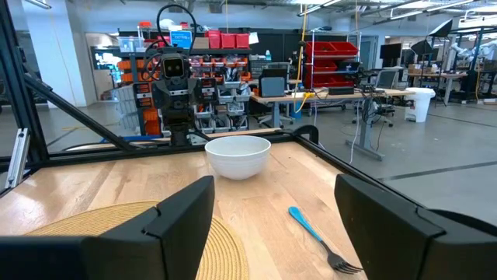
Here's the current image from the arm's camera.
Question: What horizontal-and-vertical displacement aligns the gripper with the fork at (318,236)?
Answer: right: 9.0 cm; down: 20.4 cm

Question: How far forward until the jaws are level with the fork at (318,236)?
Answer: around 19.9 cm

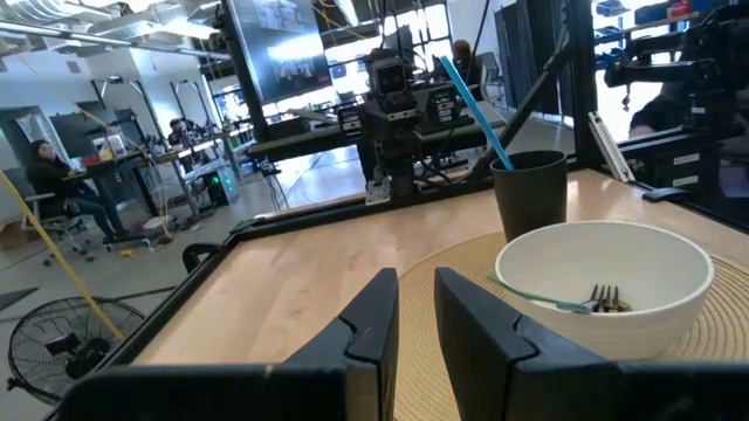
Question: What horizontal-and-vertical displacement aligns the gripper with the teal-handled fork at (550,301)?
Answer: right: 11.8 cm; down: 10.1 cm

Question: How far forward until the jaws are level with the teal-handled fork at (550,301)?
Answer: around 14.6 cm

